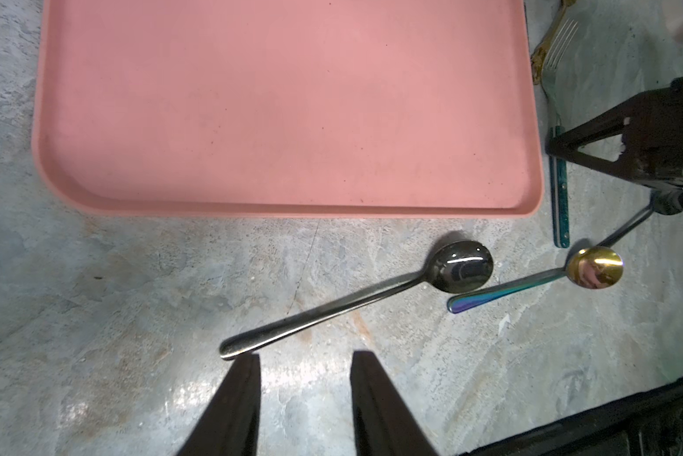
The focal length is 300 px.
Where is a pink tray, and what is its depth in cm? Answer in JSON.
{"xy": [268, 71], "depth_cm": 19.9}
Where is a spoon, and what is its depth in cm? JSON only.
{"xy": [458, 267], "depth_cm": 22.0}
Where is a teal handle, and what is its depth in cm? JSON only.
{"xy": [461, 302], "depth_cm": 23.7}
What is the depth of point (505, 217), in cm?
25.2
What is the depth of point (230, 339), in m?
0.174
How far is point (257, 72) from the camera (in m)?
0.196
